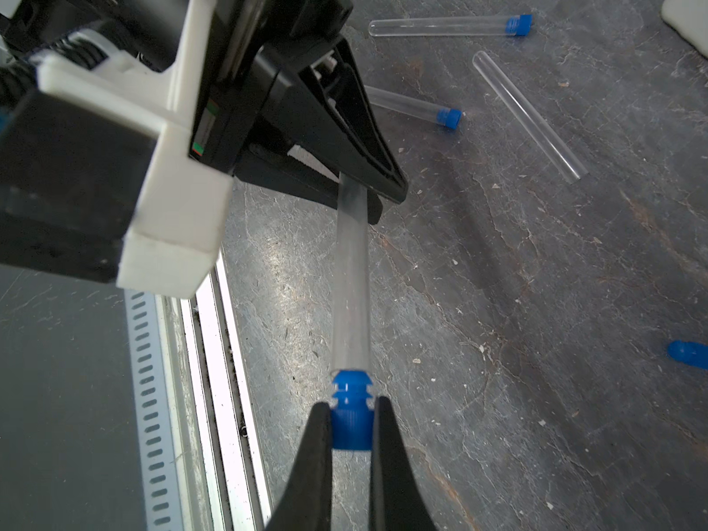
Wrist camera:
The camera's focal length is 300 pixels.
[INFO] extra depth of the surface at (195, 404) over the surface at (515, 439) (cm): 5.3
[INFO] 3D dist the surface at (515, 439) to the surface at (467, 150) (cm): 23.6
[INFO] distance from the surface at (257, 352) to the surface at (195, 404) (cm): 8.1
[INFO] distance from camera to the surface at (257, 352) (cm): 29.1
